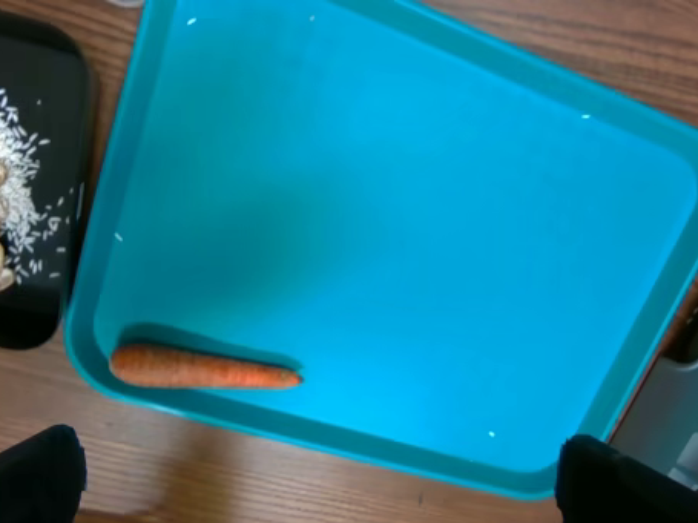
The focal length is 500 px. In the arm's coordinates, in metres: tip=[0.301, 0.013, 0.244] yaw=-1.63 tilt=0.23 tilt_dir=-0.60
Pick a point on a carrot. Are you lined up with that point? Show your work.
Carrot: at (144, 365)
Spot straight below the gripper: (276, 233)
Error right in the image ≈ -0.087 m
Error up in the image ≈ -0.083 m
Image right, in the arm's axes = (cos(yaw), sin(yaw)) = (cos(-1.63), sin(-1.63)) = (-0.059, -0.998)
Image up, in the arm's axes = (-sin(yaw), cos(yaw)) = (0.998, -0.059)
Move = error right * image right + error up * image up = -0.087 * (-0.059, -0.998) + (-0.083) * (0.998, -0.059) = (-0.078, 0.092) m
New position = tip + move = (0.301, 0.013) + (-0.078, 0.092) = (0.223, 0.105) m
Distance to move = sqrt((-0.078)^2 + 0.092^2) = 0.121 m
Lined up (within 0.02 m)? 0.121 >= 0.02, so no
